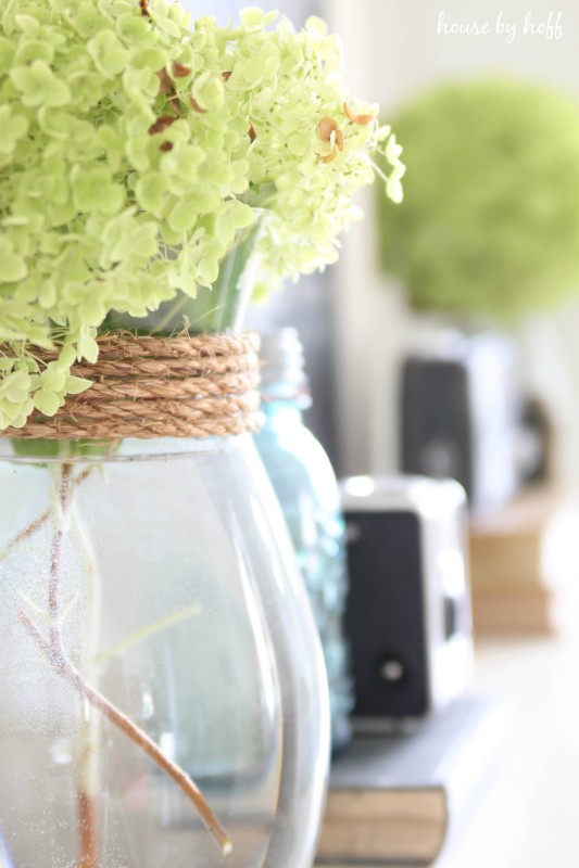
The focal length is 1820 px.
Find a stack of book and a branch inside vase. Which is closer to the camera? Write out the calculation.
Stack of book: pixel (523, 562), depth ~ 113.1 cm
Branch inside vase: pixel (99, 698), depth ~ 55.7 cm
Comparison: 55.7 < 113.1
Closer to the camera: branch inside vase
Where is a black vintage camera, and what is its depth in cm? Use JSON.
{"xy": [406, 596], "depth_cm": 80.7}
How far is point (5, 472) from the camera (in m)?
0.57
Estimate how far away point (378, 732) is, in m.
0.80
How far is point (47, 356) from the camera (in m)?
0.55
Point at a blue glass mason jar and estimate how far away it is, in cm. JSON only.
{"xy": [307, 507], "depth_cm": 73.4}
